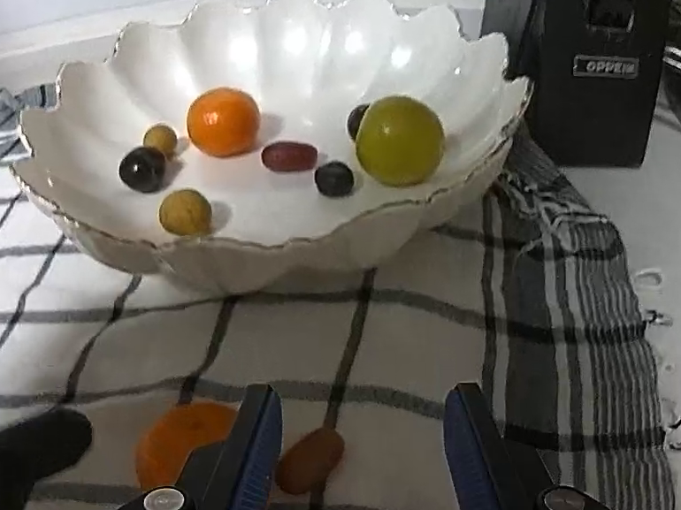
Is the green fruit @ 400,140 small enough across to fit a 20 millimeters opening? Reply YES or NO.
NO
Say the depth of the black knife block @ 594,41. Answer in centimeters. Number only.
27.4
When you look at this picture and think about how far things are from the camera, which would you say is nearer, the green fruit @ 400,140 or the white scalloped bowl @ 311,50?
green fruit
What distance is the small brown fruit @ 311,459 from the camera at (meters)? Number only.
0.182
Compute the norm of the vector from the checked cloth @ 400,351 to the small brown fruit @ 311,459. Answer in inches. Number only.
2.6
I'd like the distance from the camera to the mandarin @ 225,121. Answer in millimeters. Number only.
307
